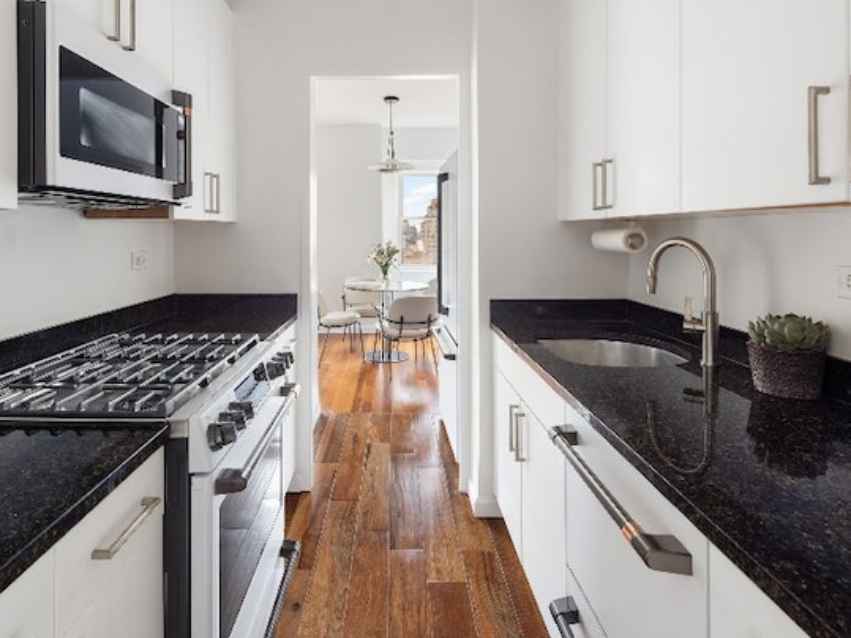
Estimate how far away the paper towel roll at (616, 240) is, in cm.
228.3
